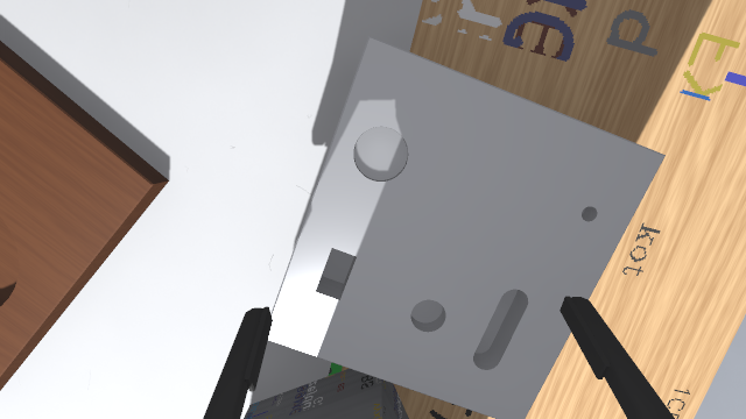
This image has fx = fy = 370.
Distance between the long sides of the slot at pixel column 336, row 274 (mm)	8 millimeters
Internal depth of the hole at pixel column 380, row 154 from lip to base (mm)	3 millimeters
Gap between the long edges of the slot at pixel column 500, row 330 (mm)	9 millimeters
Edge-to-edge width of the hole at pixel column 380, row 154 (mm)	16 millimeters
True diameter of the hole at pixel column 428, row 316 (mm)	11 millimeters
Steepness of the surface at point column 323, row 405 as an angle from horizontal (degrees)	90°
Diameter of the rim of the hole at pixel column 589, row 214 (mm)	5 millimeters
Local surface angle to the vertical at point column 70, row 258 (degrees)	90°
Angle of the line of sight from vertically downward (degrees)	11°
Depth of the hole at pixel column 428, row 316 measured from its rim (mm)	6 millimeters
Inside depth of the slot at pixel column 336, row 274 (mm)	13 millimeters
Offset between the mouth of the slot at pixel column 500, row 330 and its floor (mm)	9 millimeters
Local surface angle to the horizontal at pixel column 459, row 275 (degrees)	0°
